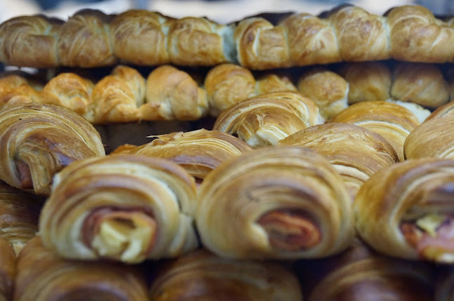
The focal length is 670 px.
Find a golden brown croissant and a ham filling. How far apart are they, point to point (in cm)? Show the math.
Golden brown croissant: at (119, 209), depth ~ 37.2 cm
Ham filling: at (120, 233), depth ~ 37.1 cm
Gap in the image plane ~ 1.3 cm
Depth gap = 37.2 - 37.1 = 0.1 cm
Straight-line distance = sqrt(gap in the image plane**2 + depth gap**2) = sqrt(1.3**2 + 0.1**2) = 1.3 cm
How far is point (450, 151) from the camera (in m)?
0.486
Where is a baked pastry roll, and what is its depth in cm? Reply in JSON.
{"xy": [275, 206], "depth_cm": 36.8}
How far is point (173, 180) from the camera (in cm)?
38.6
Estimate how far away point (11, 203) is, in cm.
53.8
